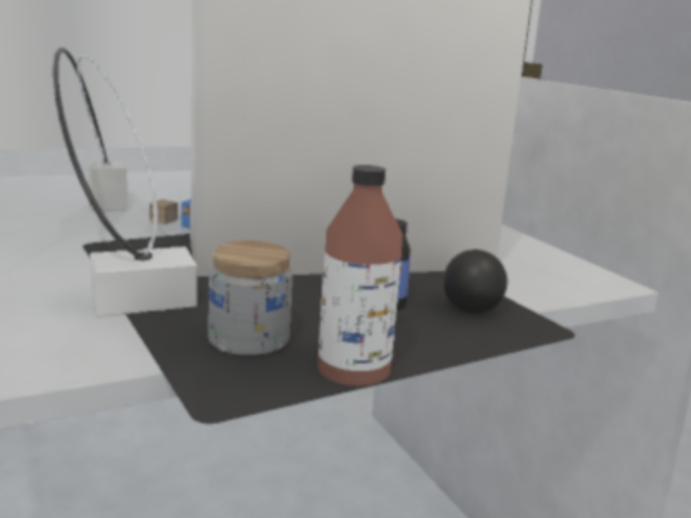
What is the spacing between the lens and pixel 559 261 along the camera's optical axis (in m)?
1.028

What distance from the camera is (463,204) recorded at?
3.042ft

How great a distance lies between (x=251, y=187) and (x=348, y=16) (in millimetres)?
236

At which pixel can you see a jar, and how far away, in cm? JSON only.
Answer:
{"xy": [249, 297], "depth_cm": 65.4}

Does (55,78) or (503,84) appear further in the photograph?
(503,84)

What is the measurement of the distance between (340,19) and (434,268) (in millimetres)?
349

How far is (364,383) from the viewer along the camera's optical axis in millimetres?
644

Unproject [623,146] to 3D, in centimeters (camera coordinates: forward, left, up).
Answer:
(105.5, -42.3, 17.1)

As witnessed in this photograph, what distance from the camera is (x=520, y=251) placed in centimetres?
106.3

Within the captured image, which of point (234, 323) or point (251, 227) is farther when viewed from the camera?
point (251, 227)

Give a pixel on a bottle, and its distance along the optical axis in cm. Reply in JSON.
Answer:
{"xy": [360, 283], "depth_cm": 61.1}

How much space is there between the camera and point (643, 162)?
3.362ft

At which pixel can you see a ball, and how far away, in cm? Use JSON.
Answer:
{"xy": [475, 280], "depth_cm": 77.8}

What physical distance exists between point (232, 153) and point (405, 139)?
0.218 meters

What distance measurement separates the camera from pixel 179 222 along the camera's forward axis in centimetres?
108.8

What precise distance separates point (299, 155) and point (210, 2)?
20.4 cm

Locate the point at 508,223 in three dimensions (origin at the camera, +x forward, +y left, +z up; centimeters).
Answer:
(131.2, -30.6, 6.6)

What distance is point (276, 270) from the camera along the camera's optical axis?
0.661m

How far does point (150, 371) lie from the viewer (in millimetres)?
644
